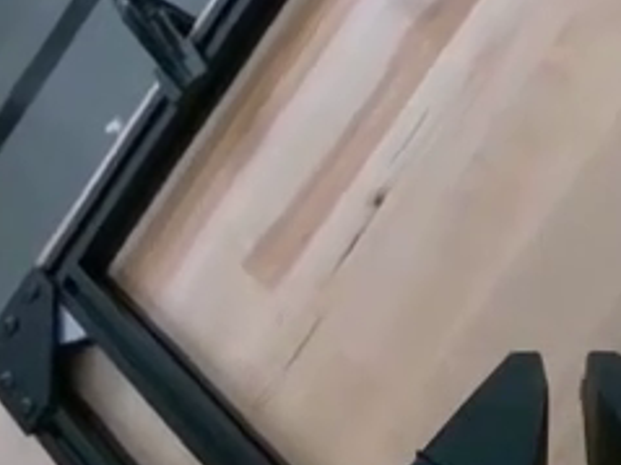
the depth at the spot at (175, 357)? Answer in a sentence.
In this image, the depth of the spot at (175, 357) is roughly 42.0 cm.
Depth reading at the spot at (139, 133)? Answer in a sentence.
The spot at (139, 133) sits 45.3 cm from the camera.
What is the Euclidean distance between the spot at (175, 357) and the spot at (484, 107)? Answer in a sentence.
The Euclidean distance from the spot at (175, 357) to the spot at (484, 107) measures 18.7 cm.
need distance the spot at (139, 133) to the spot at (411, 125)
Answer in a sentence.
The actual distance between the spot at (139, 133) and the spot at (411, 125) is close to 14.8 cm.
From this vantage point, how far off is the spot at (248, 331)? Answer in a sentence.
From the lens, the spot at (248, 331) is about 41.0 cm away.
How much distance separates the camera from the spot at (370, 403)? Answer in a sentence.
The spot at (370, 403) is at a depth of 36.5 cm.
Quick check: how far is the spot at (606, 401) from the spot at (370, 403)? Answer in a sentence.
The real-world distance between the spot at (606, 401) and the spot at (370, 403) is approximately 28.3 cm.
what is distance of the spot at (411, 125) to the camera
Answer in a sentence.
In this image, the depth of the spot at (411, 125) is roughly 38.2 cm.
